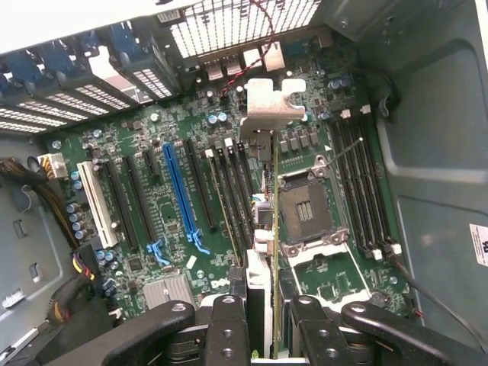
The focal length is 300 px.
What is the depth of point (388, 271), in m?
0.317
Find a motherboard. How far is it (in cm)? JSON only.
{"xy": [170, 178], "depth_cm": 30.0}
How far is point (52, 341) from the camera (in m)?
0.213
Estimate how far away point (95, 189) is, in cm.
28.8
